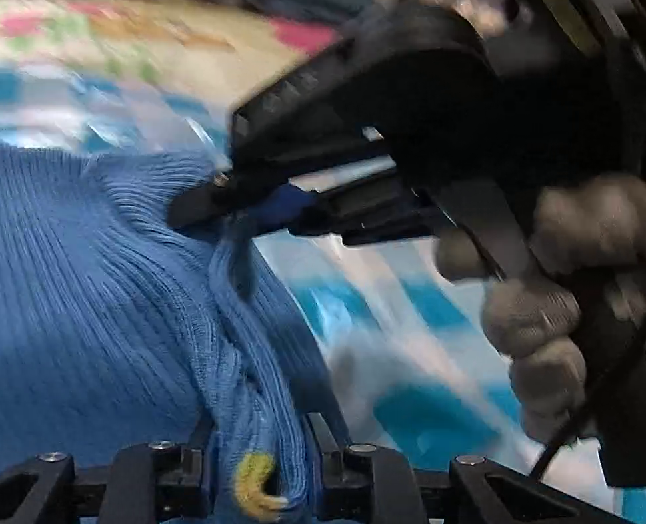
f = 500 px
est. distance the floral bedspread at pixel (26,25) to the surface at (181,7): 530 millimetres.
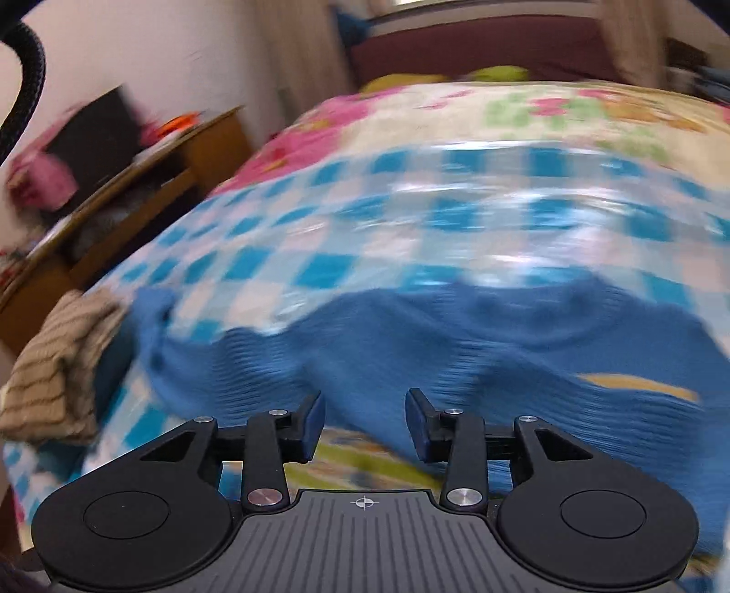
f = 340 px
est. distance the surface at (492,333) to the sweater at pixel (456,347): 28 millimetres.
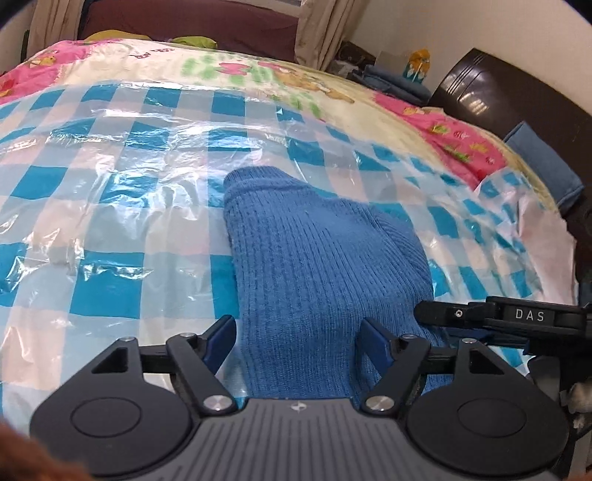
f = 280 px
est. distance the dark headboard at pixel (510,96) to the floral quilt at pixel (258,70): 1181 millimetres.
